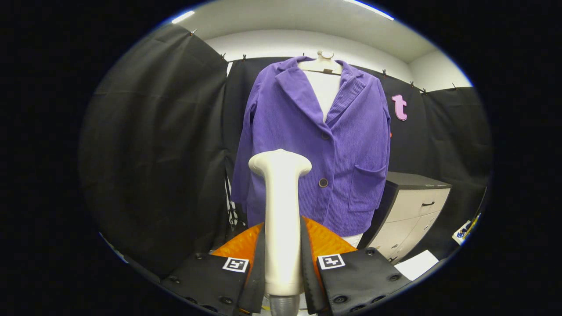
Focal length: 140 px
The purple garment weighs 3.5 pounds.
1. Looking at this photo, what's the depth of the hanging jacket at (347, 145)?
Approximately 33.6 cm.
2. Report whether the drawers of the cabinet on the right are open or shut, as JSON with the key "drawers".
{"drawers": "shut"}
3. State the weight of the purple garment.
3.5 pounds
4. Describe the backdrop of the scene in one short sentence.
The scene is a room corner lined with black fabric curtains.
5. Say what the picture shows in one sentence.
A gripper holds a white handle-like object in front of a purple jacket on a hanger, with black curtains behind and a cabinet to the right.
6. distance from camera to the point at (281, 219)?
Approximately 11.5 cm.
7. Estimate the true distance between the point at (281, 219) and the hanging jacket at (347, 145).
Approximately 29.3 cm.
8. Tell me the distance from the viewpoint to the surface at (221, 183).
Approximately 108.2 cm.
